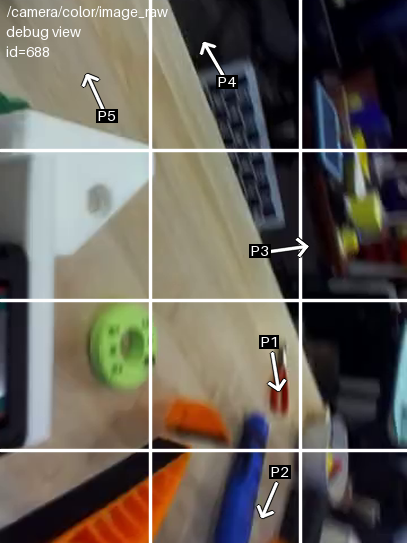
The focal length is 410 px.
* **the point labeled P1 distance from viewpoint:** 780 mm
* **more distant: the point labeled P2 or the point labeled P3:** The point labeled P3
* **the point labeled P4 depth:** 2388 mm
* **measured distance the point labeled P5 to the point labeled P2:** 720 mm
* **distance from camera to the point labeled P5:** 436 mm
